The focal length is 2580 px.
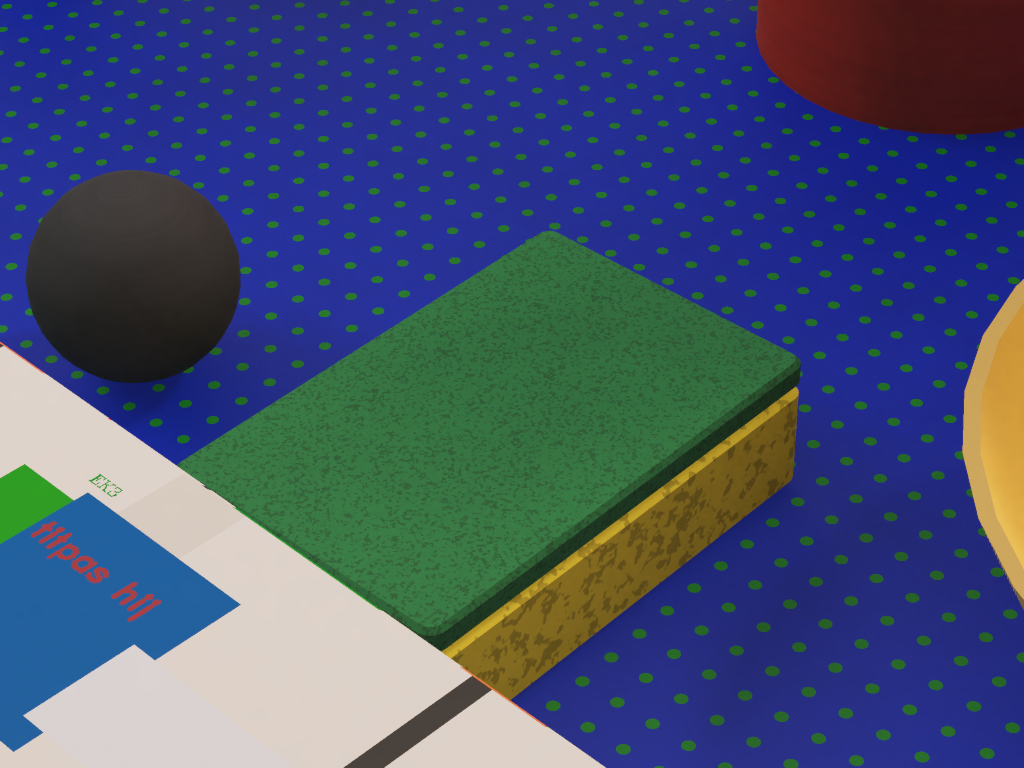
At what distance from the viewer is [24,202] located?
0.583m

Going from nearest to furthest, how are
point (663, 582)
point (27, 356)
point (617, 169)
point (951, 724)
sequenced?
1. point (951, 724)
2. point (663, 582)
3. point (27, 356)
4. point (617, 169)

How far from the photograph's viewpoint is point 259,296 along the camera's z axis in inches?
21.80

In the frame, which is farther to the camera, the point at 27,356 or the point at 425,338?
the point at 27,356

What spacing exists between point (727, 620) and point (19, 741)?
7.32 inches

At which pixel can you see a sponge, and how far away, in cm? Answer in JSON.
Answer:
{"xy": [520, 455], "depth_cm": 46.3}

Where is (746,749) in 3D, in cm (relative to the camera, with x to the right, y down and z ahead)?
(4.1, 6.3, 44.8)

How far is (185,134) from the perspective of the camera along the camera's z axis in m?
0.604

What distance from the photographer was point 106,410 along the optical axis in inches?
20.62

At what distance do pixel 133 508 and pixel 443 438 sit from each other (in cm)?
12.4

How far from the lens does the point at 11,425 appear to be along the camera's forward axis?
14.35 inches

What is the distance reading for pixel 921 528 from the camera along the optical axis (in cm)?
49.2

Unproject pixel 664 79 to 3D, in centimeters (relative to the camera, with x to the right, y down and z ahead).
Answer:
(3.7, -7.3, 62.1)

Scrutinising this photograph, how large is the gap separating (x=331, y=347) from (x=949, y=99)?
0.160 metres

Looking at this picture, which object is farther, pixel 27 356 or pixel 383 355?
pixel 27 356

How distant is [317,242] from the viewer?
1.868 ft

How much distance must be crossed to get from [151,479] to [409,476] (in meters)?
0.109

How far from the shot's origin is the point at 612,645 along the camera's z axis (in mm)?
468
